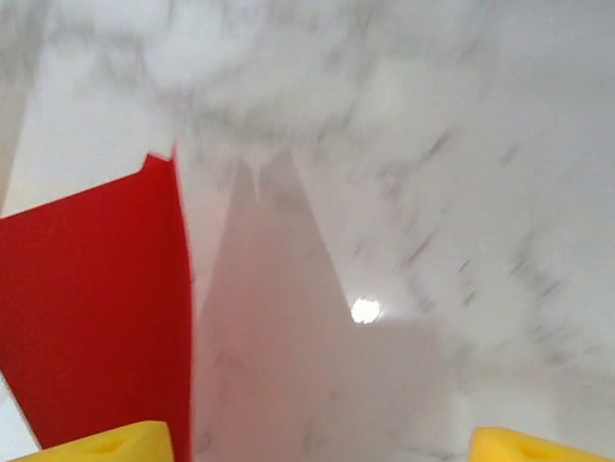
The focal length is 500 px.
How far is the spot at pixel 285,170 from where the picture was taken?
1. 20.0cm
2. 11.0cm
1.
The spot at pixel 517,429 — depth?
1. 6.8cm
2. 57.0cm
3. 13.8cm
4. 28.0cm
3.
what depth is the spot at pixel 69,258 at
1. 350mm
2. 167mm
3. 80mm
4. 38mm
2.
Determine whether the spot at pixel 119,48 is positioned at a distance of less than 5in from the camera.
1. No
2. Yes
1.
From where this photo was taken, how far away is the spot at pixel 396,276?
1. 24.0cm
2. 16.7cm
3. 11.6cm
2.
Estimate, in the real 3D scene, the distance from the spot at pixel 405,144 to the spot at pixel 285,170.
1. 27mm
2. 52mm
2.
